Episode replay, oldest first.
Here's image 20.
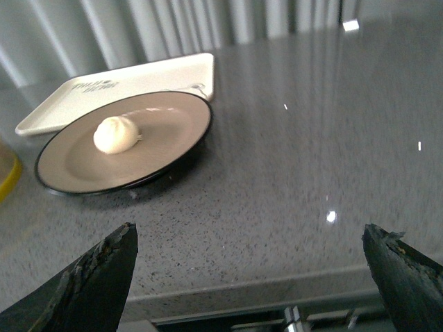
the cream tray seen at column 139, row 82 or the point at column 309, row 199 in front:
The point at column 309, row 199.
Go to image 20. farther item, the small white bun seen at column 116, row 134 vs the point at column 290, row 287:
The small white bun seen at column 116, row 134.
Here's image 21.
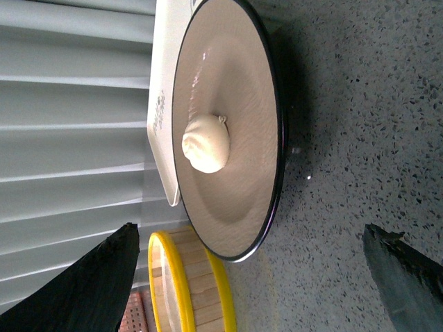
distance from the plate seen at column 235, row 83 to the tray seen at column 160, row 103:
15 inches.
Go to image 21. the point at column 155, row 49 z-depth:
22 inches.
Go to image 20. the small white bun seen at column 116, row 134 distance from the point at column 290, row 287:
10 inches.
